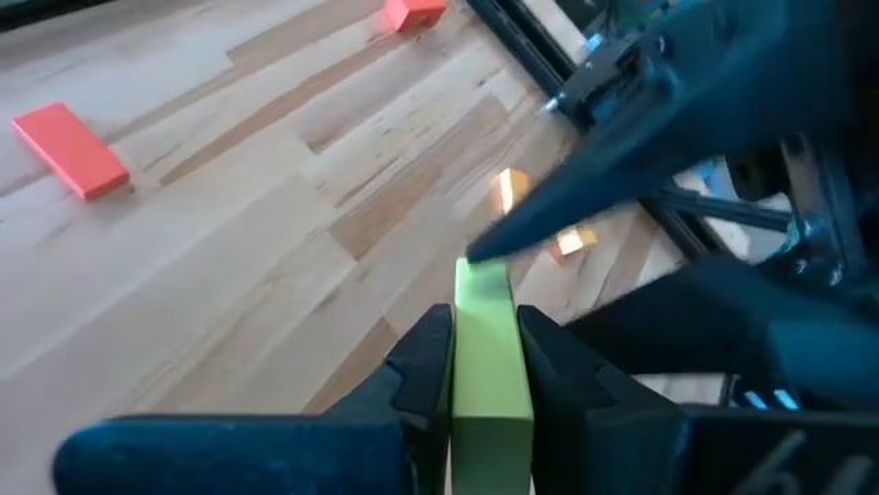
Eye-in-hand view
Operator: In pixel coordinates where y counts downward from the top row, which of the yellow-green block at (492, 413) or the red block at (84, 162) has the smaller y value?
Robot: the red block
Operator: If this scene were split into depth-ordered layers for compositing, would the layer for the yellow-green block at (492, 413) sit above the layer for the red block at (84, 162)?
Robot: yes
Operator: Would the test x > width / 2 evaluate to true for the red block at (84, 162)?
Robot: no
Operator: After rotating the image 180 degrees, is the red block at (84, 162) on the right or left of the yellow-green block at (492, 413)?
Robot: right
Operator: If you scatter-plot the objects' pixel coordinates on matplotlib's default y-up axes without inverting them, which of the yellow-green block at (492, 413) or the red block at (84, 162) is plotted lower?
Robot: the red block
